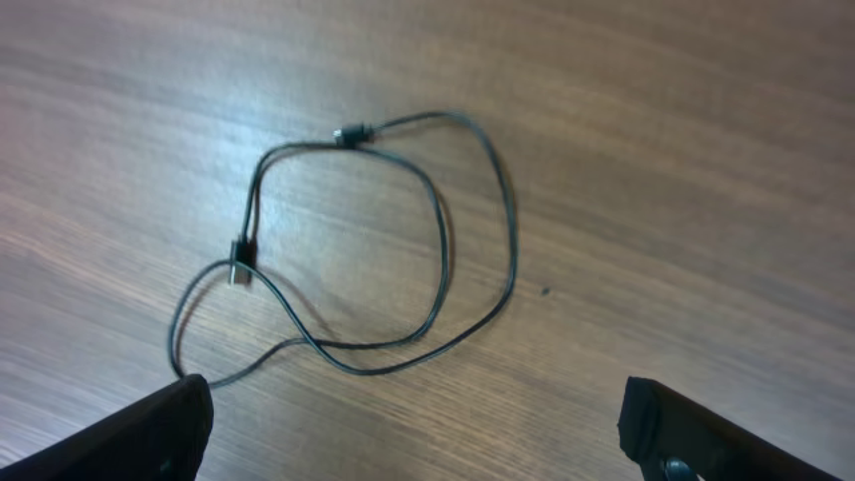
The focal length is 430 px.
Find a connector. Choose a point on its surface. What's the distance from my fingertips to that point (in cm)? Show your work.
Where the fingertips would meet: at (422, 398), depth ≈ 9.5 cm
Connector: at (354, 134), depth ≈ 28.8 cm
Forward = object depth - fingertip depth = 28.8 - 9.5 = 19.3 cm
Right of the fingertips ≈ -4.5 cm
Down from the fingertips ≈ -10.5 cm
Distance = sqrt(forward^2 + right^2 + down^2) = sqrt(19.3^2 + (-4.5)^2 + (-10.5)^2) = 22.4 cm
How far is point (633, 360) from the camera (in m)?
0.26
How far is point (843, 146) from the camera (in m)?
0.26
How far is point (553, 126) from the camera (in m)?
0.28
